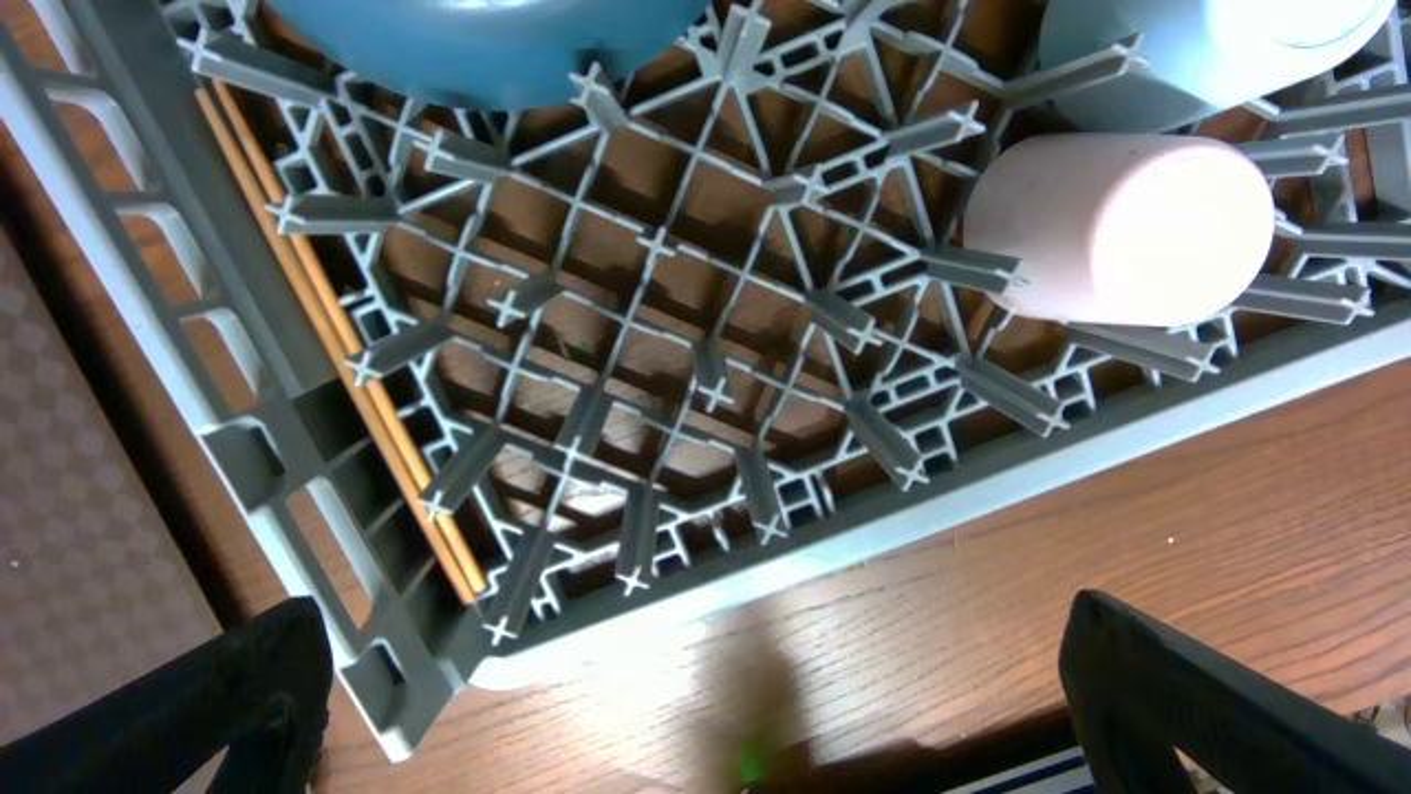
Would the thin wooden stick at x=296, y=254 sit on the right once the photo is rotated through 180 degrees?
yes
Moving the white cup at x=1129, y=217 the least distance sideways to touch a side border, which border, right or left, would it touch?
right
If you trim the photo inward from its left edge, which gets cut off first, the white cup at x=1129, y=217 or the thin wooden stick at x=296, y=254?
the thin wooden stick
